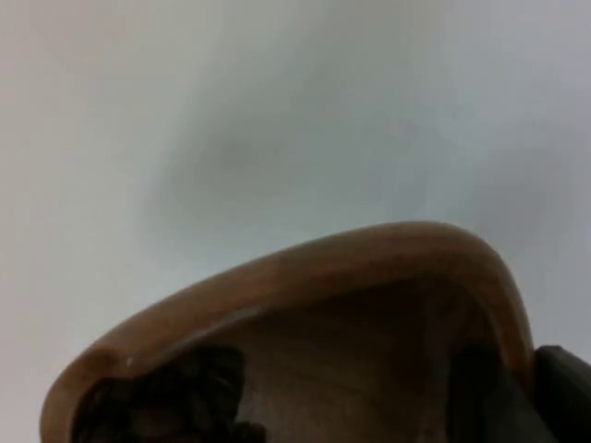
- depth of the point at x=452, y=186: 232 mm.
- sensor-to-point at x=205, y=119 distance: 222 mm.
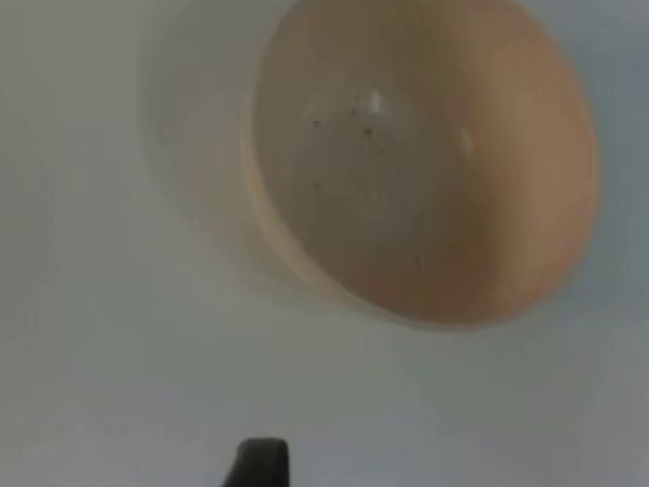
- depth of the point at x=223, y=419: 344 mm.
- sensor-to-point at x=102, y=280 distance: 338 mm.
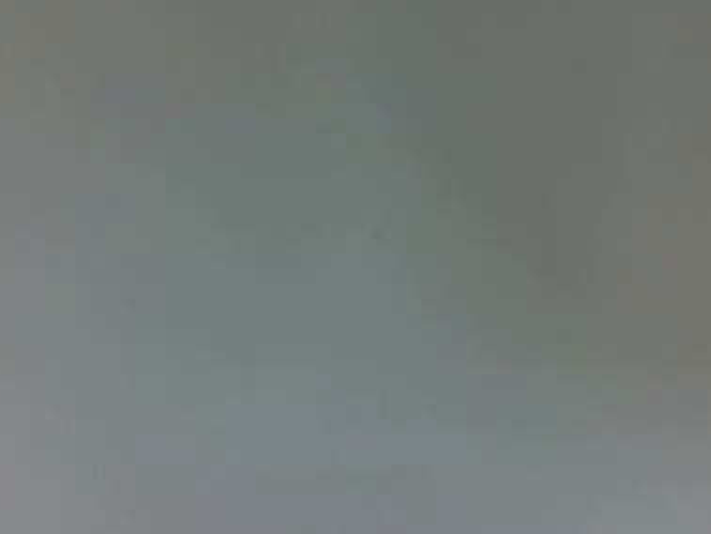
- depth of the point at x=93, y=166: 258 mm.
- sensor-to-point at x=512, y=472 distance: 267 mm.
